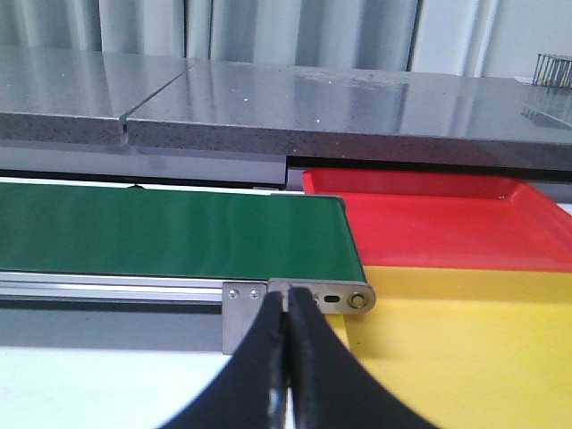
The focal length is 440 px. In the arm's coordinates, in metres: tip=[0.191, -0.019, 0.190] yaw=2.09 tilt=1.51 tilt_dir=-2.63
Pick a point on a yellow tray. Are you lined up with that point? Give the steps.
Yellow tray: pixel (469, 346)
Spot straight below the gripper: below the picture
Offset right in the picture ≈ 0.156 m
Offset up in the picture ≈ 0.194 m
Picture right, in the arm's axes = (cos(yaw), sin(yaw)) = (cos(2.09), sin(2.09)) = (-0.496, 0.868)
Picture up, in the arm's axes = (-sin(yaw), cos(yaw)) = (-0.868, -0.496)
Move = offset right × picture right + offset up × picture up = 0.156 × (-0.496, 0.868) + 0.194 × (-0.868, -0.496) = (-0.246, 0.039) m
Target = tip + move = (0.191, -0.019) + (-0.246, 0.039) = (-0.055, 0.020) m
Length of the move = √((-0.246)² + 0.039²) = 0.249 m
Lined up (within 0.02 m)? 0.249 ≥ 0.02, so no
